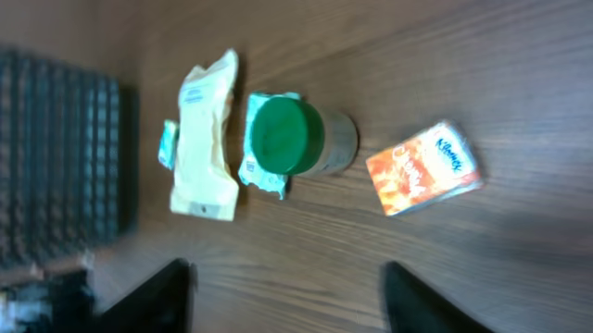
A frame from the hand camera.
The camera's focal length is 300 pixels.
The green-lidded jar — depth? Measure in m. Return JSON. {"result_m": 0.236}
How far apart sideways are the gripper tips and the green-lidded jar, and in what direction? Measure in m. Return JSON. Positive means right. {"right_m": 0.007}
